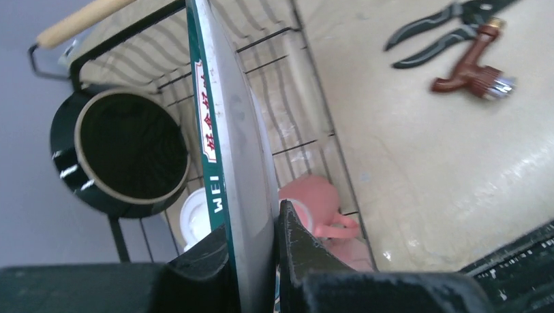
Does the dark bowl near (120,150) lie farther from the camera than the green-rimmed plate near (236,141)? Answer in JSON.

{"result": true}

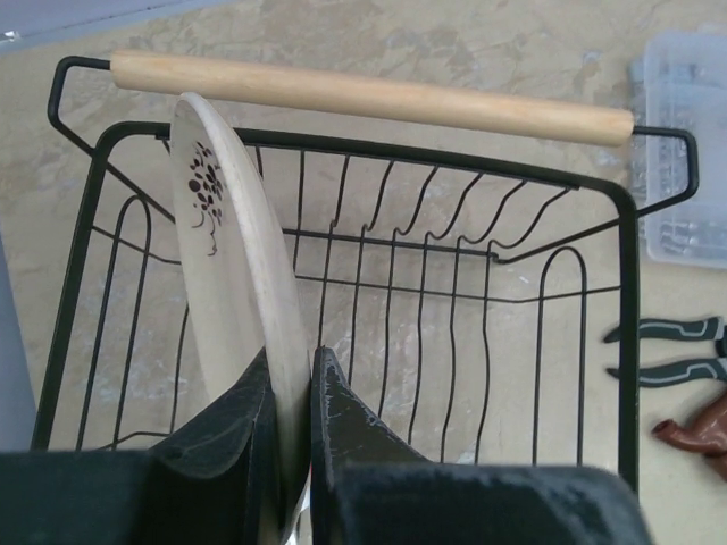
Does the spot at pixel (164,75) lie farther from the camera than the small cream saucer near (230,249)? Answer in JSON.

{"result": true}

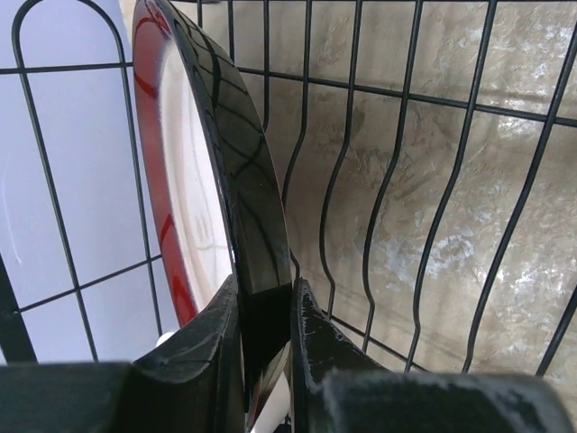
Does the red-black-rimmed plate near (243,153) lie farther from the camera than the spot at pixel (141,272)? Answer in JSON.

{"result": false}

